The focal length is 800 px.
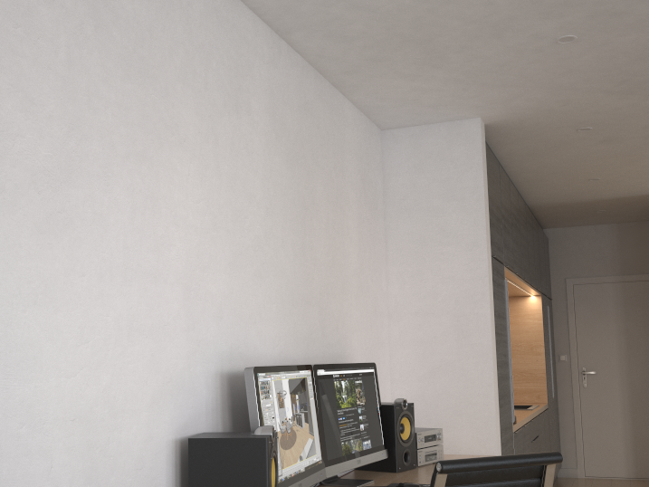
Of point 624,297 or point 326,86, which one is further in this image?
point 624,297

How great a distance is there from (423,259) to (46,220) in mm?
3128

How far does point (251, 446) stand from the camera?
2357mm

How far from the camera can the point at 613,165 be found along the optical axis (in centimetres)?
612

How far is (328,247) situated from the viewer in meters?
3.90

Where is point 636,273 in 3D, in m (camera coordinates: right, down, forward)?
(3.31, 0.33, 8.69)

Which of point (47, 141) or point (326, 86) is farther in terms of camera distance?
point (326, 86)

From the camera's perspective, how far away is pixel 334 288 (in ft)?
12.9

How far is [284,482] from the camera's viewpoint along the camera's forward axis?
2.74 meters

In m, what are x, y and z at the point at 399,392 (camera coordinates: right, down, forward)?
(0.44, 0.88, 4.75)

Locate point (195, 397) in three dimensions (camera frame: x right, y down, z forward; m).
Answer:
(-0.42, 0.50, 2.57)

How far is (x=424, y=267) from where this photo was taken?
4793mm

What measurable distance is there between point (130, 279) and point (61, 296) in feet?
1.04

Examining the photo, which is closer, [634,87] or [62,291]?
[62,291]

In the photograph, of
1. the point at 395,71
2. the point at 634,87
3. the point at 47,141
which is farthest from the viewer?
the point at 634,87

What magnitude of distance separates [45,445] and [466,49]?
2658mm

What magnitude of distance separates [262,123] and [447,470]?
1569mm

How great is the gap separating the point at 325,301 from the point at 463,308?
1193 mm

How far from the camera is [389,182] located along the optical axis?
494 cm

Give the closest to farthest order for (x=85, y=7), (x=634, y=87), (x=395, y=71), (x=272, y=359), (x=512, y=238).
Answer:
(x=85, y=7)
(x=272, y=359)
(x=395, y=71)
(x=634, y=87)
(x=512, y=238)

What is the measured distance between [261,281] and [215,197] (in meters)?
0.46

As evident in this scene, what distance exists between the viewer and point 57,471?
1.91 meters

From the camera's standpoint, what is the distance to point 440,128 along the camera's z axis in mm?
4869
